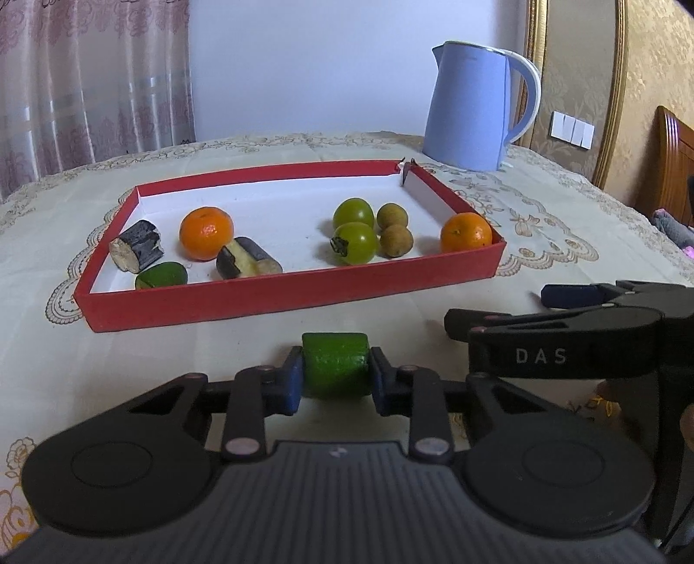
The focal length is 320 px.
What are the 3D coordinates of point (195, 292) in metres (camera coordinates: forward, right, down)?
(0.170, -0.081, 0.010)

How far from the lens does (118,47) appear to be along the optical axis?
0.649 m

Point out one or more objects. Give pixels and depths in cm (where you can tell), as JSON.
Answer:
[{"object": "glossy round orange mandarin", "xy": [206, 233], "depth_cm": 22.4}, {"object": "bench", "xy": [678, 162]}, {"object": "shallow red cardboard tray", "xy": [282, 300], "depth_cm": 19.3}, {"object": "dimpled orange", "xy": [466, 232], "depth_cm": 23.3}]

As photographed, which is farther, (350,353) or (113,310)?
(113,310)

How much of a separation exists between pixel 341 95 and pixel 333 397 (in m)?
1.121

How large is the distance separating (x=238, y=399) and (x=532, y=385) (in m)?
0.165

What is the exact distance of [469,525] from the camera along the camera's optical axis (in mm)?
37

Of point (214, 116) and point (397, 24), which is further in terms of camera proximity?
point (214, 116)

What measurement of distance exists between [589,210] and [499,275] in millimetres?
360

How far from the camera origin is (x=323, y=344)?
143 millimetres

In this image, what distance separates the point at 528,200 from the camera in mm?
407

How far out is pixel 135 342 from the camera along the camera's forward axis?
6.65 inches

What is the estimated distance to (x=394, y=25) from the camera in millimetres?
836

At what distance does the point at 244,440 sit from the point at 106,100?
1.098m

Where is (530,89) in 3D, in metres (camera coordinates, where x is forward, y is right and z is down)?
(0.412, 0.327, -0.316)

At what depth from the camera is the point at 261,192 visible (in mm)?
332

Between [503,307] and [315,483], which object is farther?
[503,307]

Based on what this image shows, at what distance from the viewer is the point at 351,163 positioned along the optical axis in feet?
1.149
